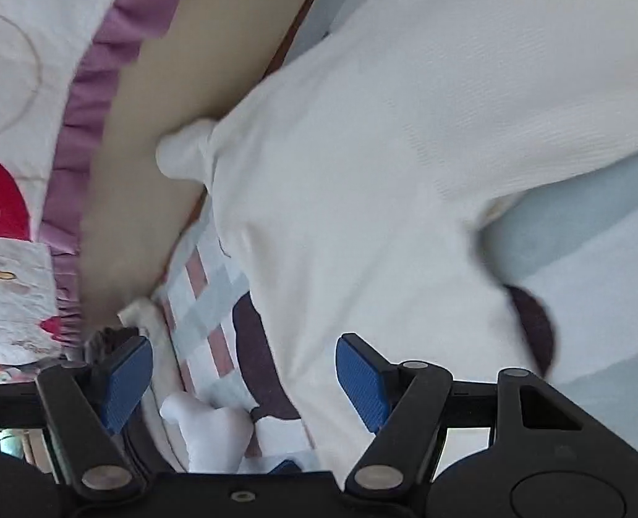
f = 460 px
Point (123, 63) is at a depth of 38.5 centimeters.
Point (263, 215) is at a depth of 48.0 centimeters.
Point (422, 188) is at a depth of 31.3 centimeters.
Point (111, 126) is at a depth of 47.2 centimeters.
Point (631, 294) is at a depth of 21.4 centimeters.
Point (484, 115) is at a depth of 27.1 centimeters.
